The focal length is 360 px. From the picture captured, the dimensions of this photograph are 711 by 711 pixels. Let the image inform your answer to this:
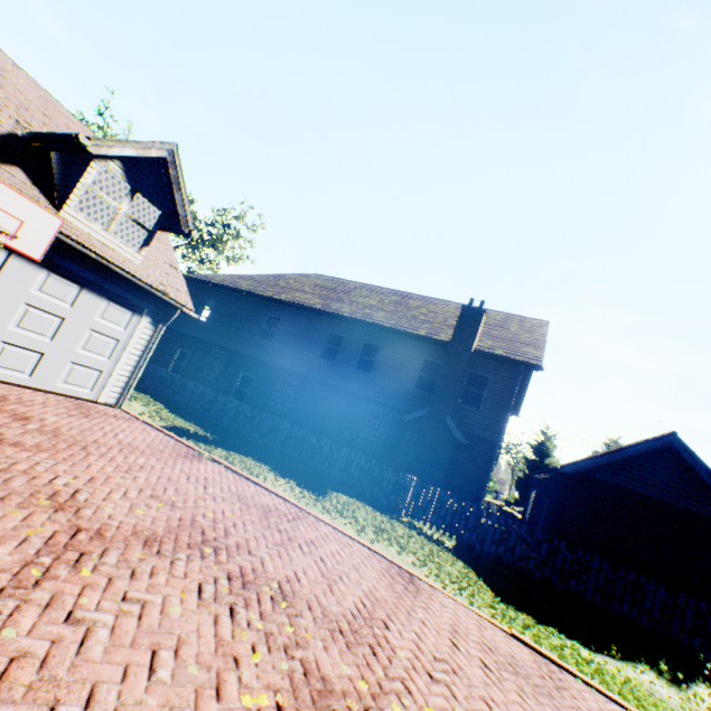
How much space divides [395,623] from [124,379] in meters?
9.52

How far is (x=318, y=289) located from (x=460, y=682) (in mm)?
20023

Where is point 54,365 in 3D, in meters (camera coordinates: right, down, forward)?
(-7.33, 0.25, 8.72)

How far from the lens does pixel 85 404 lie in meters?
9.27

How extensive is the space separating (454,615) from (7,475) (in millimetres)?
6744

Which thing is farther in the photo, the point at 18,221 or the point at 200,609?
the point at 18,221

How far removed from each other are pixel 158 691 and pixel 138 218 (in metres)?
11.6

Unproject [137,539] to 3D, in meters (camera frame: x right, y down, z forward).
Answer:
(-2.49, 2.10, 4.09)

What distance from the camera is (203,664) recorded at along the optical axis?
2.81 m

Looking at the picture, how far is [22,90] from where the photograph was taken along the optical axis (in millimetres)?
9852

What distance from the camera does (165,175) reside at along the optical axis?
10006 millimetres

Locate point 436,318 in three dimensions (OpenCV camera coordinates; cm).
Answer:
(424, -193, 1876)

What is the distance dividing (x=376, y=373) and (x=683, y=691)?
1255cm

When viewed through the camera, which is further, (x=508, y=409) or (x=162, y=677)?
(x=508, y=409)

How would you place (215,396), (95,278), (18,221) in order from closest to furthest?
(18,221)
(95,278)
(215,396)

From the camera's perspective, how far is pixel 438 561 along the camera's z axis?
27.8ft

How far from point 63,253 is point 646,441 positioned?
17789 mm

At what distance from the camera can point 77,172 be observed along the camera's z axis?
8.51 metres

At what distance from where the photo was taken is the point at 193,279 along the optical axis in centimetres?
2222

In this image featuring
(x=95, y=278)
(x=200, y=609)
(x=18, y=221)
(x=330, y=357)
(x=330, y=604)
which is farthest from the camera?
(x=330, y=357)

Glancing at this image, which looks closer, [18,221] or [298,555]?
[298,555]

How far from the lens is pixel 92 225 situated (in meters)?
8.78

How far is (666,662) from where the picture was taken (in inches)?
312
